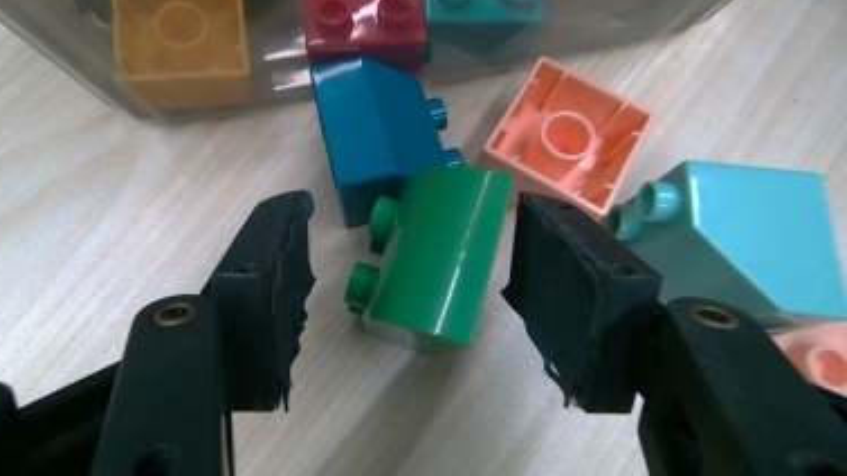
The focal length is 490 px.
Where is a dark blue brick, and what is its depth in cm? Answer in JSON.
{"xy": [378, 133], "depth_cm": 11.0}
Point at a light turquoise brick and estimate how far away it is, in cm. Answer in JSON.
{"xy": [749, 236], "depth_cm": 10.2}
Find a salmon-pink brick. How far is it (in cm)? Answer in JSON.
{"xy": [571, 133], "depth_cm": 12.4}
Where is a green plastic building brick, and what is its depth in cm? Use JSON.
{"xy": [434, 263], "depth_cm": 9.0}
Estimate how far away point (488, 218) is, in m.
0.09
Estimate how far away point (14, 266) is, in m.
0.13
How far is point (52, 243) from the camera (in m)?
0.14
